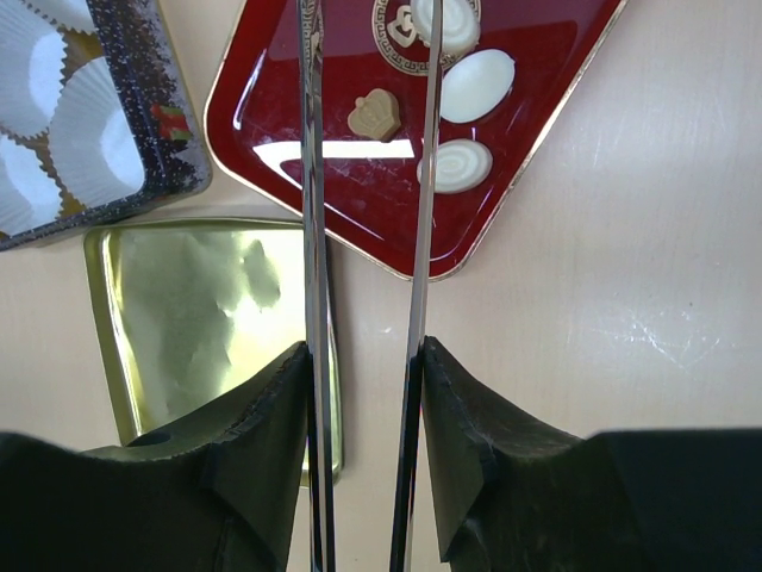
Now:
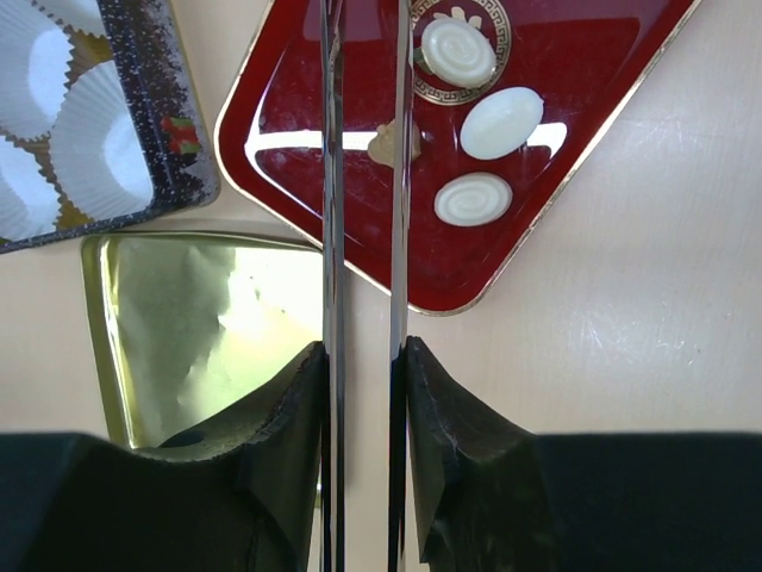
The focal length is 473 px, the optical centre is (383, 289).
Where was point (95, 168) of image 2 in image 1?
[93, 162]
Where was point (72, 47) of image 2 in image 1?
[65, 45]
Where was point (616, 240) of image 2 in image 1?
[599, 196]
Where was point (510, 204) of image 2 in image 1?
[490, 168]
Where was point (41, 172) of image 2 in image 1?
[42, 167]
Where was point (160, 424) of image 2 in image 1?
[167, 413]
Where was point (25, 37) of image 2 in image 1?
[24, 42]
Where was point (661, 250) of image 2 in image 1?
[645, 203]
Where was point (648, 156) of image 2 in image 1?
[624, 109]
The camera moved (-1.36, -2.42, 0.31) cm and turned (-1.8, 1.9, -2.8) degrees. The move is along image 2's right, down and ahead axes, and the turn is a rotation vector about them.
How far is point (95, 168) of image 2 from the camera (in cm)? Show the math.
Same point in image 1: (93, 162)
Lens distortion: small
With the camera's turn undone = (93, 162) rotated by (1.8, -1.9, 2.8) degrees = (75, 128)
Shift in y = 128 - 168 = -40 px
Pixels from centre = 128 - 289 = -161 px
Depth = (focal length × move down - pixels from centre × move ahead) / shift = (473 × (-2.42) - (-161) × 0.31) / (-40) = (-1144.66 - (-49.91)) / (-40) = -1094.75 / (-40) = 27.4 cm
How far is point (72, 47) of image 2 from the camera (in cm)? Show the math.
Same point in image 1: (65, 45)
Lens distortion: small
With the camera's turn undone = (65, 45) rotated by (1.8, -1.9, 2.8) degrees = (49, 4)
Shift in y = 4 - 47 = -43 px
Pixels from centre = 4 - 289 = -285 px
Depth = (focal length × move down - pixels from centre × move ahead) / shift = (473 × (-2.42) - (-285) × 0.31) / (-43) = (-1144.66 - (-88.35)) / (-43) = -1056.31 / (-43) = 24.6 cm
